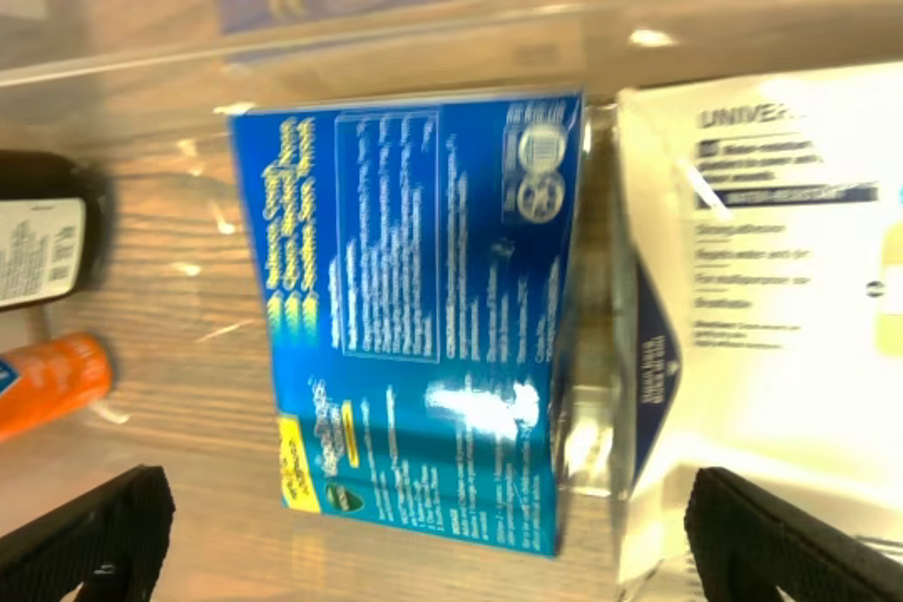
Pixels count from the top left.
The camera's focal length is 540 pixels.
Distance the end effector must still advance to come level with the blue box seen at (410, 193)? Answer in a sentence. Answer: The forward offset of the blue box seen at (410, 193) from the gripper's fingertips along the tool axis is 42 millimeters.
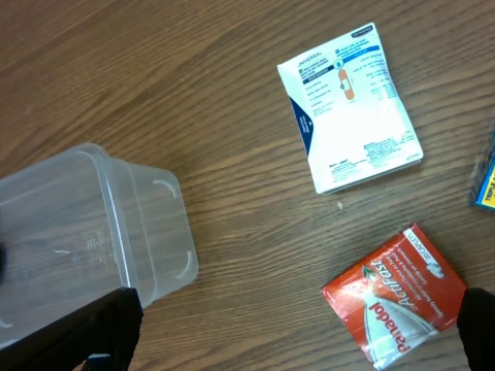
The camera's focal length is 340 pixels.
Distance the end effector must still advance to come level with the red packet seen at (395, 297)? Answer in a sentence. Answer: The forward offset of the red packet seen at (395, 297) from the gripper's fingertips along the tool axis is 110 millimeters.
